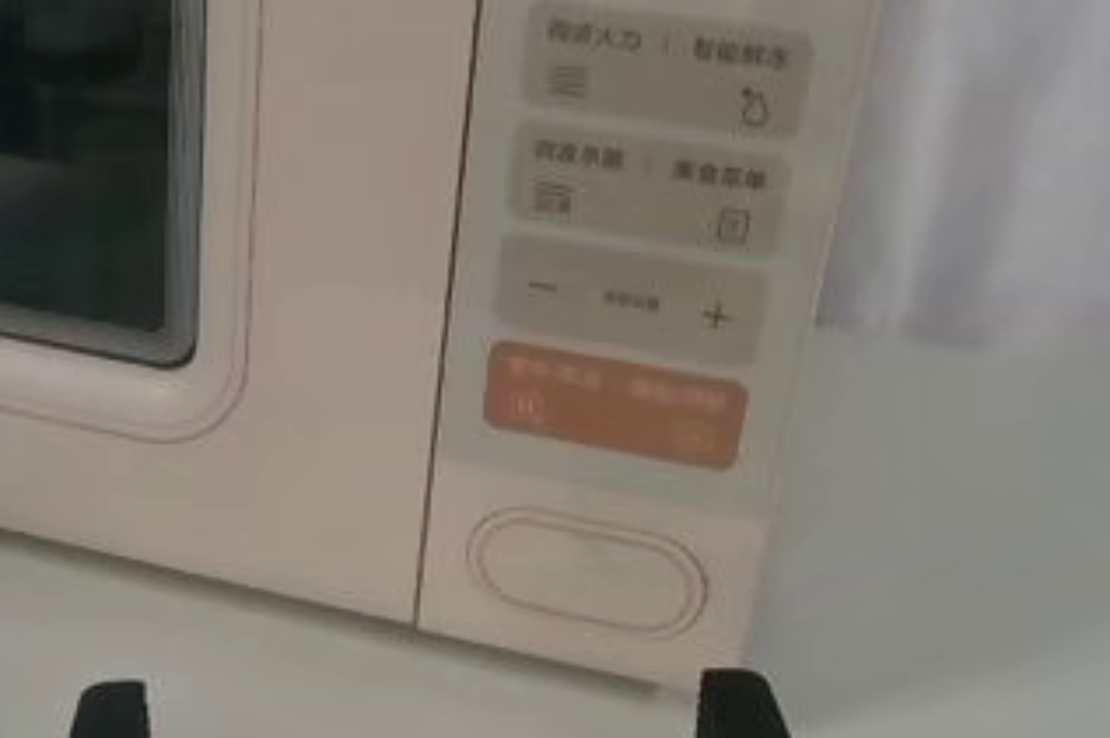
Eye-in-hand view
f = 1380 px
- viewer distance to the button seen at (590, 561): 33.4 centimeters.
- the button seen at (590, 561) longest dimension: 5.8 centimeters.
